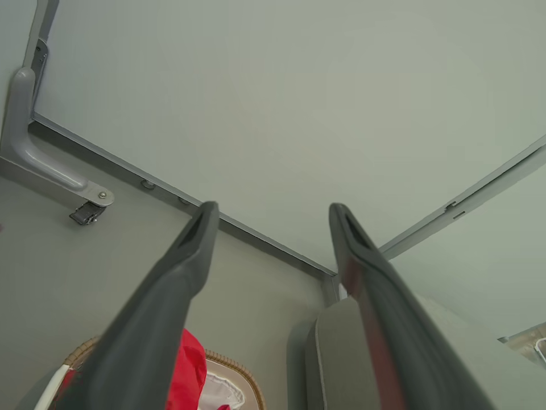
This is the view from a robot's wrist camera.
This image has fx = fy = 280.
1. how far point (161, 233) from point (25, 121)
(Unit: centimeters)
Roughly 36.0 cm in a straight line.
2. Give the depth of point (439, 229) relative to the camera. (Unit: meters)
Roughly 0.830 m.
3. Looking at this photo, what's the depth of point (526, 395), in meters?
About 0.578 m.
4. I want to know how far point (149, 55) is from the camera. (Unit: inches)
Point (149, 55) sits about 19.5 in away.
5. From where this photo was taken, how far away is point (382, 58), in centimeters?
The depth is 51.6 cm.
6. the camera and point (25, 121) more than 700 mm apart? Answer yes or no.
no
